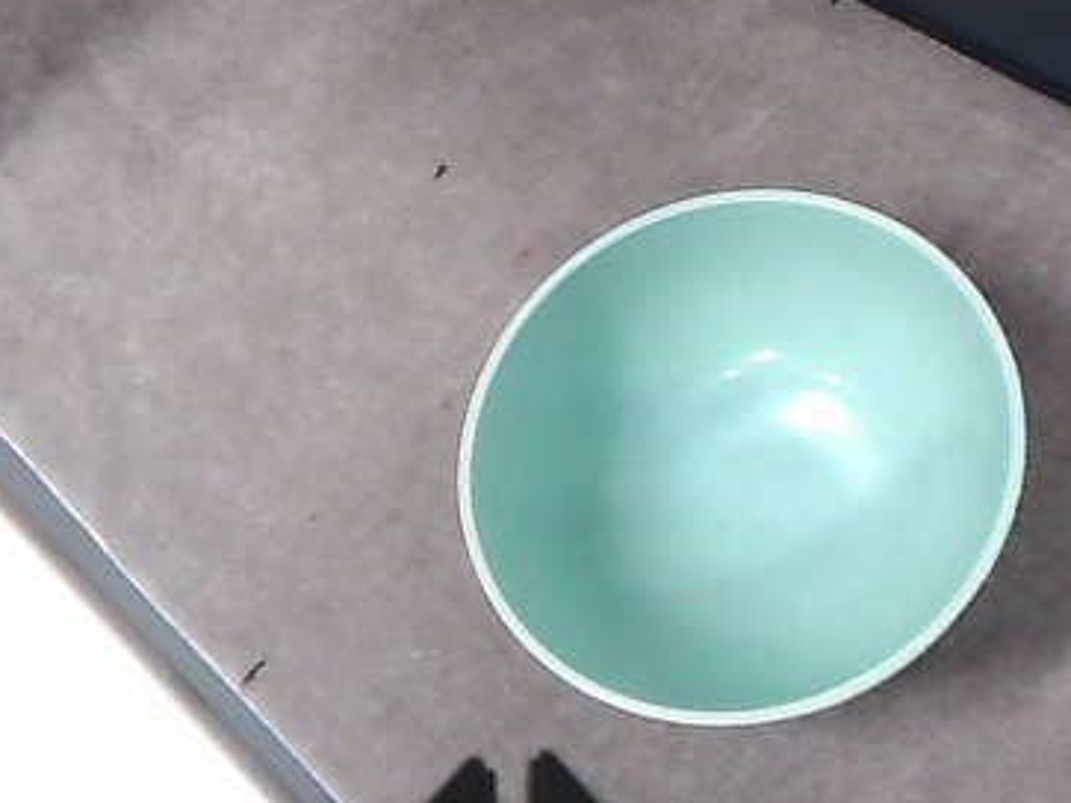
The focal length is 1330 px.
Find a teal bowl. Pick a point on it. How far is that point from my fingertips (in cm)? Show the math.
Where the fingertips would meet: at (515, 799), depth ~ 12.3 cm
Teal bowl: at (747, 426), depth ~ 33.4 cm
Forward = object depth - fingertip depth = 33.4 - 12.3 = 21.1 cm
Right of the fingertips ~ 6.0 cm
Down from the fingertips ~ -4.3 cm
Total distance = sqrt(forward**2 + right**2 + down**2) = sqrt(21.1**2 + 6.0**2 + (-4.3)**2) = 22.4 cm
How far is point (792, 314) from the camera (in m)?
0.322
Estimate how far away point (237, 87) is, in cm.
44.3
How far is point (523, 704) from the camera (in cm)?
33.8
